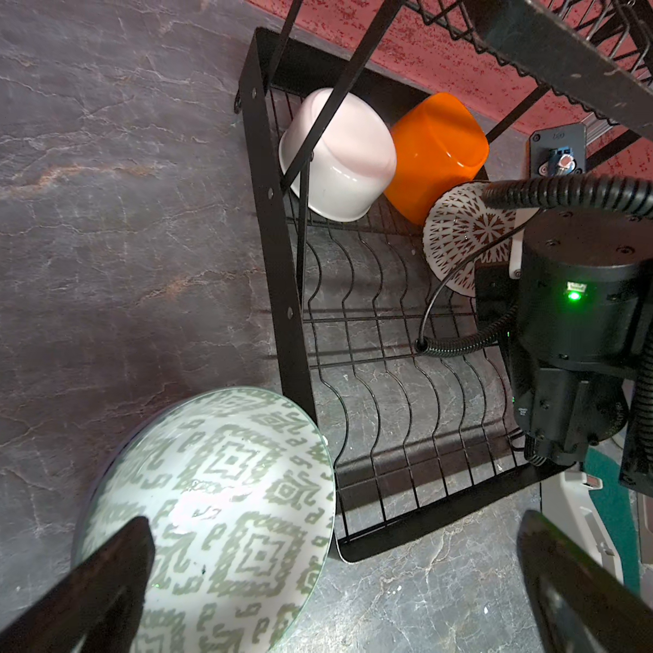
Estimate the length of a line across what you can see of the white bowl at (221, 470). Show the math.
True span ≈ 11.4 cm
Edge pixels: (82, 518), (333, 520)
Span in pixels = √((333 - 82)² + (520 - 518)²) = 251 px
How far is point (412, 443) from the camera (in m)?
0.351
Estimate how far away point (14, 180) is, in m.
0.258
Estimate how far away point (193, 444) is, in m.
0.170
